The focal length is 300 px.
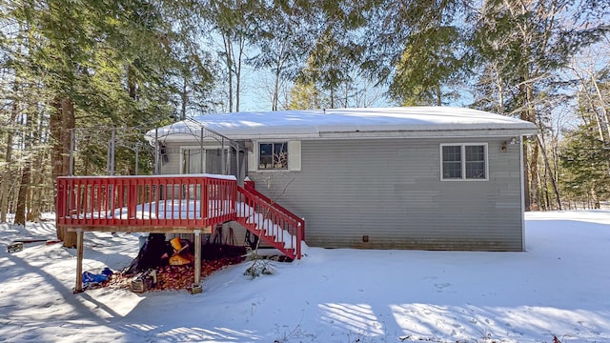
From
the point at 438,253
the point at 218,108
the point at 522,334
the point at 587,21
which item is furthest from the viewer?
the point at 218,108

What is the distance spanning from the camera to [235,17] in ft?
13.9

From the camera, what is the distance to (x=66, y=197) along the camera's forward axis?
205 inches

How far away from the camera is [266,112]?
31.2ft

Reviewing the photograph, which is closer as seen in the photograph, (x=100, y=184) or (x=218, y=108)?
(x=100, y=184)

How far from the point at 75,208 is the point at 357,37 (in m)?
5.88

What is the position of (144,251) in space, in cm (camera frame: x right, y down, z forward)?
(-369, 183, 689)

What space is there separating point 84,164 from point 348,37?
1535cm

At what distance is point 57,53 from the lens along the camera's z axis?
5906 mm

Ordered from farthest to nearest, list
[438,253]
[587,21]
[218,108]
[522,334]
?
[218,108] > [438,253] > [587,21] > [522,334]

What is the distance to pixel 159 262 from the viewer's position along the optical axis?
6871 mm

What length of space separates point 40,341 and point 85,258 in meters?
5.10

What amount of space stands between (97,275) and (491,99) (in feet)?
62.1

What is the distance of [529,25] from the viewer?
4461 mm

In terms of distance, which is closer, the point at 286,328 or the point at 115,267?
the point at 286,328

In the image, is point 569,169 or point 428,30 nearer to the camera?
point 428,30

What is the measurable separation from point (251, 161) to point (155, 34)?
13.3 feet

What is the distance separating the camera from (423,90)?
5.17 metres

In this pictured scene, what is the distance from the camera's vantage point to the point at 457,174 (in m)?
7.43

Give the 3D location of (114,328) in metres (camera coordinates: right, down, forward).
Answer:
(-2.61, 2.15, 4.11)

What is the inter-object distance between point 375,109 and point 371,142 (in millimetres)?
2259

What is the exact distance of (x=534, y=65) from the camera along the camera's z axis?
4.79 m

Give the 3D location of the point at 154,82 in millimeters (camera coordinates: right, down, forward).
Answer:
(-3445, -2045, 6875)
